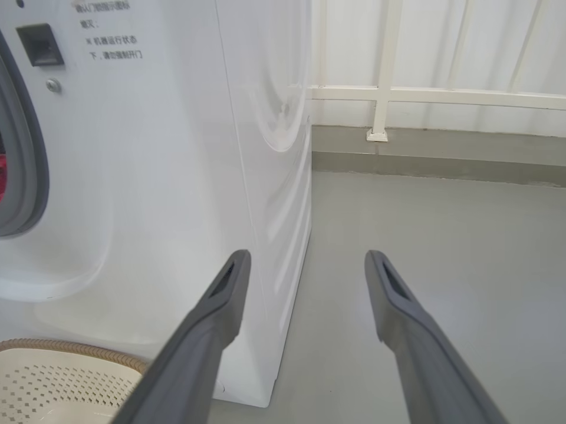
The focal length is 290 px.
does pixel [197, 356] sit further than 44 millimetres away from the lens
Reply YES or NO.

YES.

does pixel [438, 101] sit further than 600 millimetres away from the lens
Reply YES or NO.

YES.

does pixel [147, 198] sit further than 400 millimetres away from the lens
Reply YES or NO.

NO.

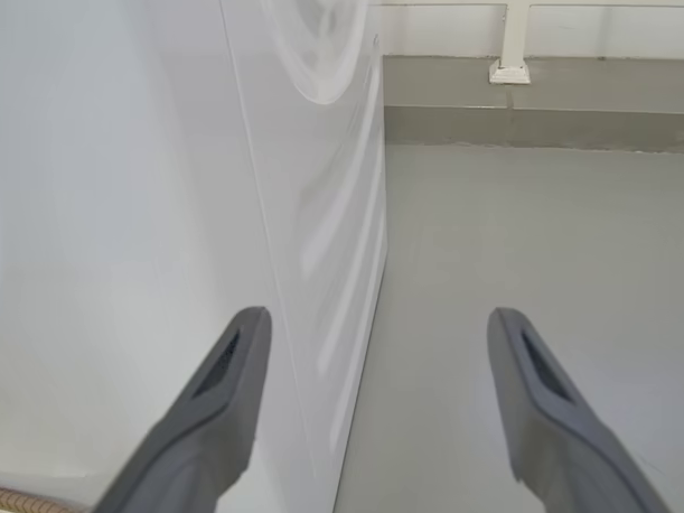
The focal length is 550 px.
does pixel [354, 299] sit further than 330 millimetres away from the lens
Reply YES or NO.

YES.

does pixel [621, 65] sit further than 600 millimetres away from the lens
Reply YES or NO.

YES.

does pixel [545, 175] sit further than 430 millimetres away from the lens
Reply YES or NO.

YES.

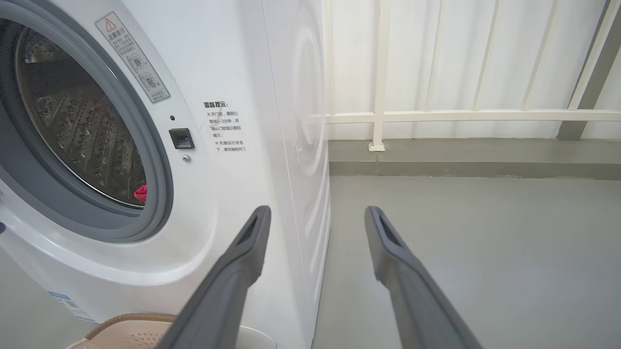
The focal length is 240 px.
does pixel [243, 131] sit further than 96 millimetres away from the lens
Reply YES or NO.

YES.

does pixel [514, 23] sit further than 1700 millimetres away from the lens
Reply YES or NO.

NO.

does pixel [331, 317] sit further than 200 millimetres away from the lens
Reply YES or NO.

YES.

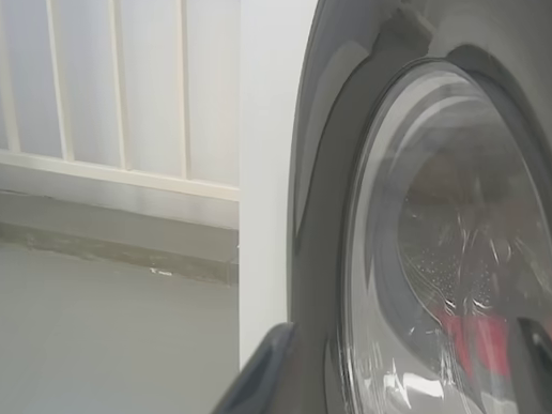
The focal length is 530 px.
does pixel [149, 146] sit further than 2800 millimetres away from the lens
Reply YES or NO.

NO.

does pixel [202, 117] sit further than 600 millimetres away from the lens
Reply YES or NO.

YES.

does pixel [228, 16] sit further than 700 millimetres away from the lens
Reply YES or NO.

YES.

